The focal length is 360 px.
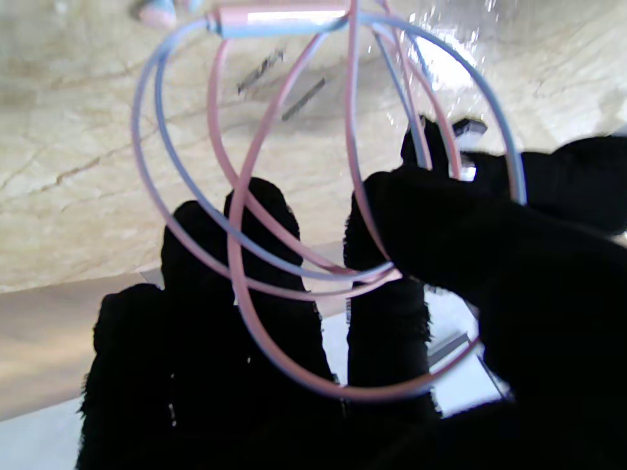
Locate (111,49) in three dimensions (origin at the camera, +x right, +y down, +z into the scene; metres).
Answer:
(-0.106, -0.097, 0.178)

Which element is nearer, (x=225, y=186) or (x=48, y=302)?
(x=225, y=186)

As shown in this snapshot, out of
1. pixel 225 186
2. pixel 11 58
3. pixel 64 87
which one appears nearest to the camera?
pixel 11 58

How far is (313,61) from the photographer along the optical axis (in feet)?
0.806

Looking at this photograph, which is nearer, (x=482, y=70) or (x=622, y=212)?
(x=622, y=212)

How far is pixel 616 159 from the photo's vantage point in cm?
20.2

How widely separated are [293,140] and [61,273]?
288 millimetres

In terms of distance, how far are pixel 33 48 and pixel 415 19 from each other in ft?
0.759

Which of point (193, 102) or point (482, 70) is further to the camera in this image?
point (482, 70)

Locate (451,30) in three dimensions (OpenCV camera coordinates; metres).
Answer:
(0.104, -0.155, 0.276)

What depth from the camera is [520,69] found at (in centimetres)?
37.0

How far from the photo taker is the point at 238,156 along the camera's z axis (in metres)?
0.309

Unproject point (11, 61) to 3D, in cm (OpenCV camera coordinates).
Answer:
(-14.7, -8.5, 16.2)

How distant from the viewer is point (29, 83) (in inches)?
6.88

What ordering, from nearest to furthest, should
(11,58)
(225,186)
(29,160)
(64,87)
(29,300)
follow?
(11,58), (64,87), (29,160), (225,186), (29,300)

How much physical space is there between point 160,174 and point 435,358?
2.647 feet

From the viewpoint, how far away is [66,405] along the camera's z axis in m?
0.377

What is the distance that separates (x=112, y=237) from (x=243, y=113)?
0.194m

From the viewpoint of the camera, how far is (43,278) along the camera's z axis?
0.360m

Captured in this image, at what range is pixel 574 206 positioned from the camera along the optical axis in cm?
20.3

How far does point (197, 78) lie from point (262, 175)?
143mm

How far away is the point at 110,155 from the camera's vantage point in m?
0.245
